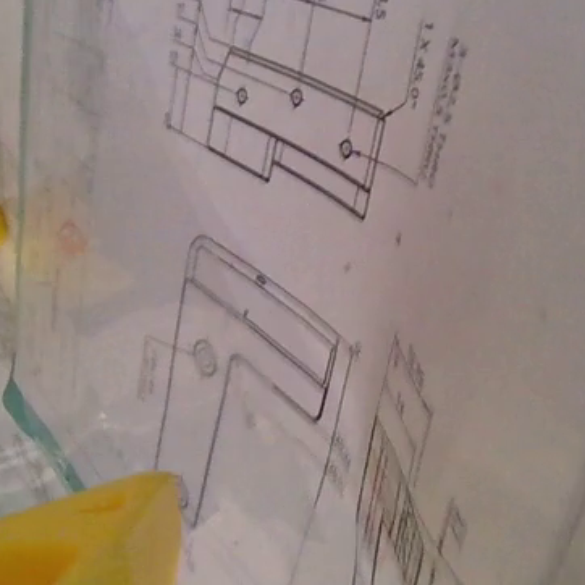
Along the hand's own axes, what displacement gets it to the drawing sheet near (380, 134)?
Right 1.0 cm, up 4.8 cm, forward 3.0 cm.

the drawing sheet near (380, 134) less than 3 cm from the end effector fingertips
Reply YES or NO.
NO.

